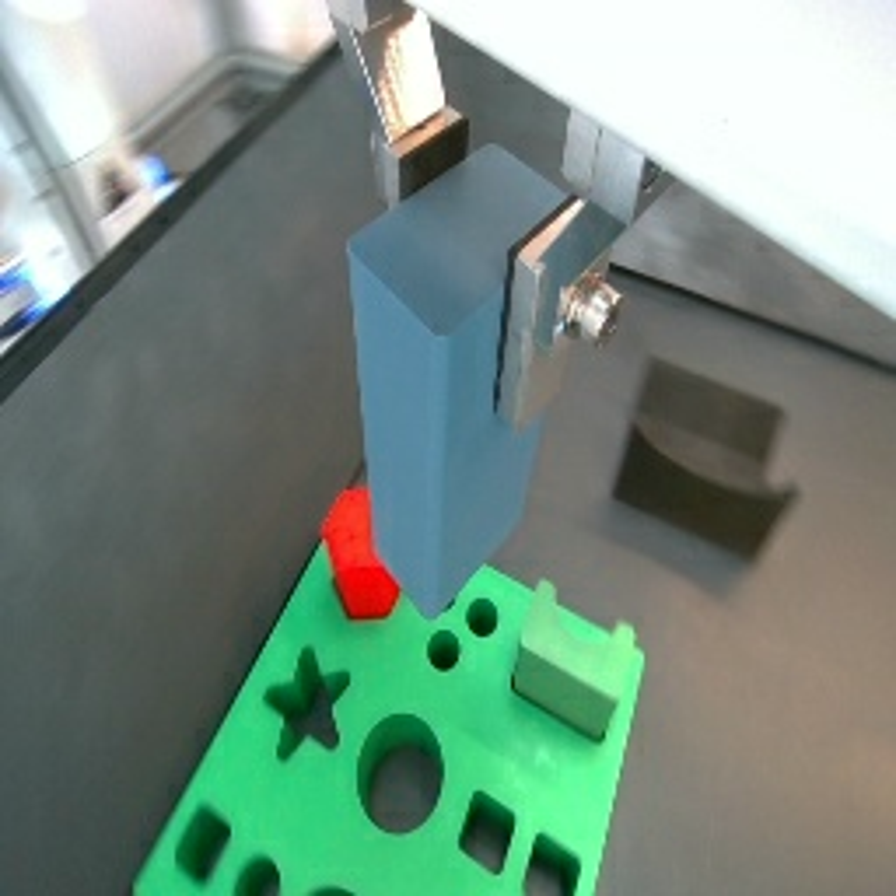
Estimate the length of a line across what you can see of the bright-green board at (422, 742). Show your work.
True size ≈ 24.6 cm
Edges: (225, 722), (622, 764)
Size in the image = sqrt((622 - 225)^2 + (764 - 722)^2) = 399 px
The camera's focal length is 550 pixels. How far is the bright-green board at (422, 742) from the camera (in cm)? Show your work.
Depth = focal length * true size / size in the image = 550 * 24.6 / 399 = 33.9 cm
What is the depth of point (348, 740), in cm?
33.8
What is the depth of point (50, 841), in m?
0.32
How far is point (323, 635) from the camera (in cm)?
37.1
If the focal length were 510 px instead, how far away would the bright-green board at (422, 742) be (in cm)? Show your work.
Depth = focal length * true size / size in the image = 510 * 24.6 / 399 = 31.4 cm
